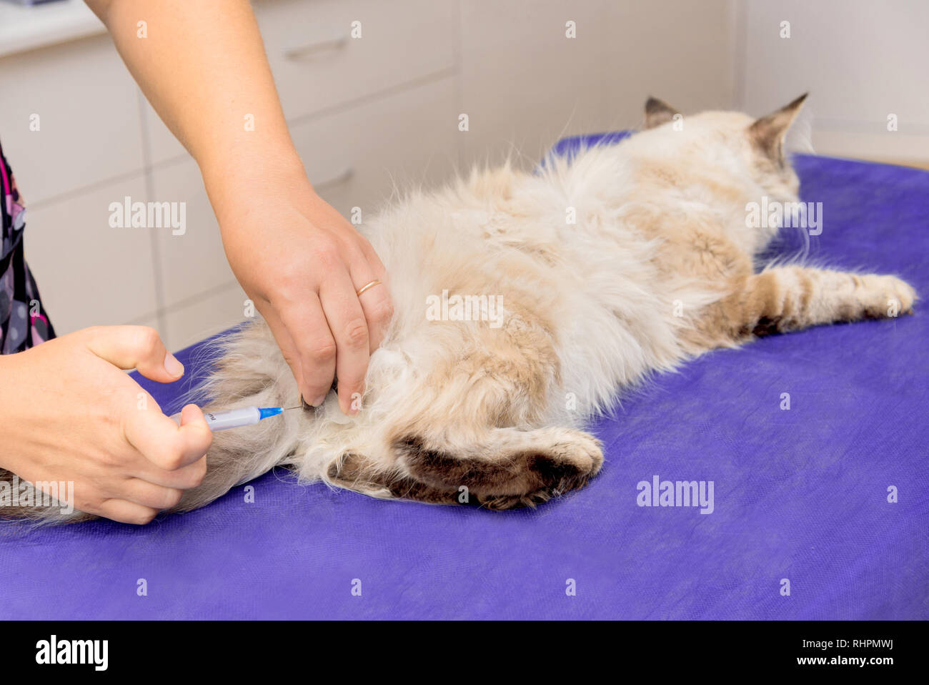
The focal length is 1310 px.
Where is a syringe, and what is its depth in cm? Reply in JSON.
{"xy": [237, 416], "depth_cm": 81.5}
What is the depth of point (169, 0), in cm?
84.0
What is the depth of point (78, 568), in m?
0.800
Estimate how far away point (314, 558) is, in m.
0.806
